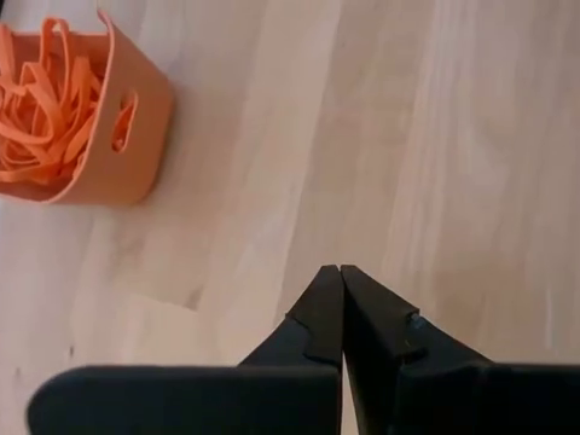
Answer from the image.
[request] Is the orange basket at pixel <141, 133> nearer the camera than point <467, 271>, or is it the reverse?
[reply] Point <467, 271>.
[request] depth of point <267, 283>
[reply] That's 20.5cm.
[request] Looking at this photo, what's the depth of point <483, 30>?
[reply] It's 18.0cm away.
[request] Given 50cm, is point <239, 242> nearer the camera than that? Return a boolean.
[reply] true
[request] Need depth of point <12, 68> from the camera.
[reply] The depth is 24.7cm.
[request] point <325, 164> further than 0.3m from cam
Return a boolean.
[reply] false
